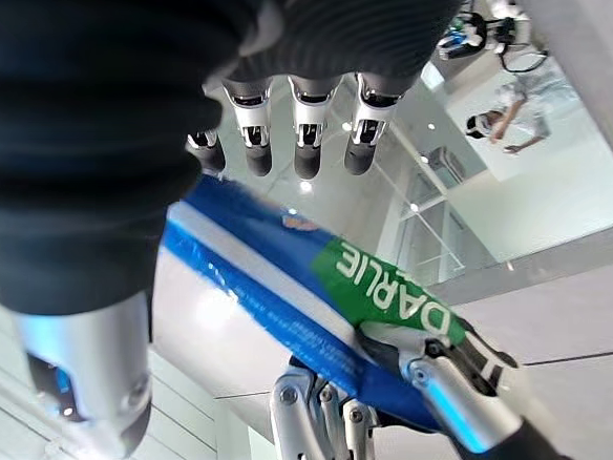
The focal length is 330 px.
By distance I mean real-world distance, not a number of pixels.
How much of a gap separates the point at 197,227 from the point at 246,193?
3.0 cm

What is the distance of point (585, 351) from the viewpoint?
0.54 meters

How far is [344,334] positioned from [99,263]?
105 mm

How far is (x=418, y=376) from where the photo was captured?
122 mm

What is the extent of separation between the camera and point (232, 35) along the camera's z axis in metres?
0.07

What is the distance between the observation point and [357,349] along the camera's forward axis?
0.464 feet

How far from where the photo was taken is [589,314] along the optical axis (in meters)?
0.52

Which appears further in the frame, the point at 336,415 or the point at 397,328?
the point at 336,415

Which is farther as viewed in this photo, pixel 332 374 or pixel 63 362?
pixel 332 374

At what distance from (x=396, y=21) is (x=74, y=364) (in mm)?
105

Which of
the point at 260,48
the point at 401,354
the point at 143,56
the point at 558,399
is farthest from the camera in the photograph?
the point at 558,399

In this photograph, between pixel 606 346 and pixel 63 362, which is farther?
pixel 606 346

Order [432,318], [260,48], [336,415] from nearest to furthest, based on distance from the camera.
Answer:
[260,48]
[432,318]
[336,415]

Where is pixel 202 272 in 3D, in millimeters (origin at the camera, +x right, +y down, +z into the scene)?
(-46, 19, 143)

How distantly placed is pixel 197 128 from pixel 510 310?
637 millimetres

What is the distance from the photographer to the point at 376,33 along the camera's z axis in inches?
3.34

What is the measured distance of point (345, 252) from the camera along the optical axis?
0.15 meters

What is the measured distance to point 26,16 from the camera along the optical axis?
0.141 feet

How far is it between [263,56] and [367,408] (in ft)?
0.57

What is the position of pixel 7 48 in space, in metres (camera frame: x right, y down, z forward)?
(-0.040, -0.024, 0.043)

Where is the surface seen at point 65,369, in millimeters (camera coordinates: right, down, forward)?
(-51, 29, 64)

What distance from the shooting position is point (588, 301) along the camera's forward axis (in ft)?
1.67
